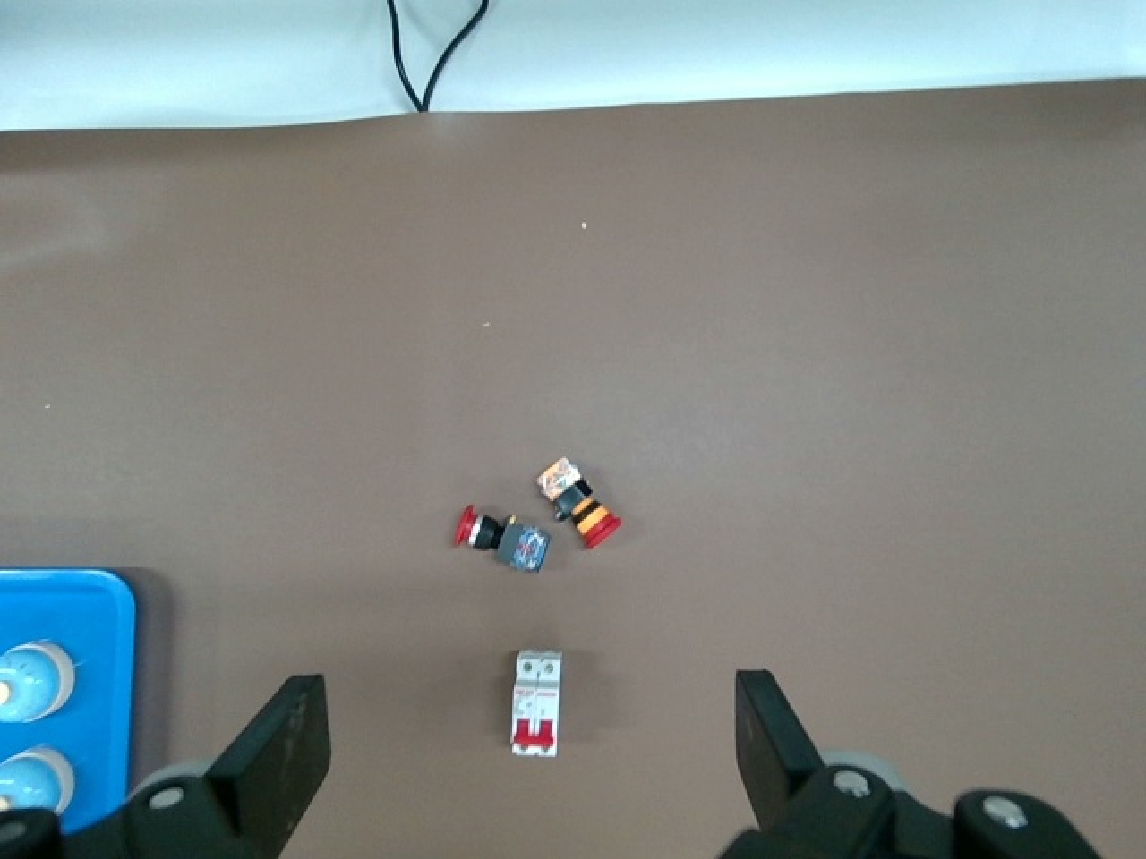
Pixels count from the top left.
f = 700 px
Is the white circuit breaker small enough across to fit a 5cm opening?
yes
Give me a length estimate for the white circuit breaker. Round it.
~8cm
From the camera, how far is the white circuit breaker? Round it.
~56cm
